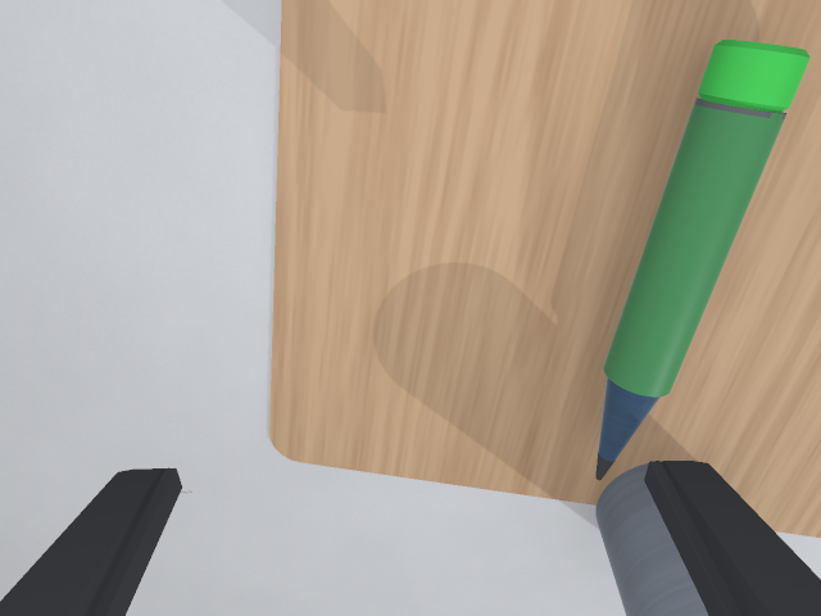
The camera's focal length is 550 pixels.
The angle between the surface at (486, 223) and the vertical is 90 deg.
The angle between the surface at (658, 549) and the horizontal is 90 deg.
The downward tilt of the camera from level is 63 deg.
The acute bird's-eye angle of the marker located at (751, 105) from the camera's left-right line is 82 deg.
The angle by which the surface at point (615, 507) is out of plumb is 0 deg.
